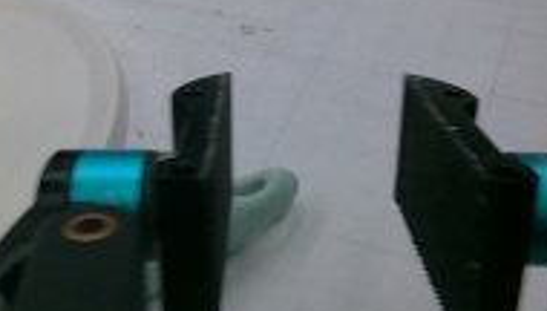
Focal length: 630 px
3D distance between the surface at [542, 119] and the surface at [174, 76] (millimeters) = 152
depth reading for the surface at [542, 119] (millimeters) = 235
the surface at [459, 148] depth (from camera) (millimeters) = 86
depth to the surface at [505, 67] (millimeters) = 254
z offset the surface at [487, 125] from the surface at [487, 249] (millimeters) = 154
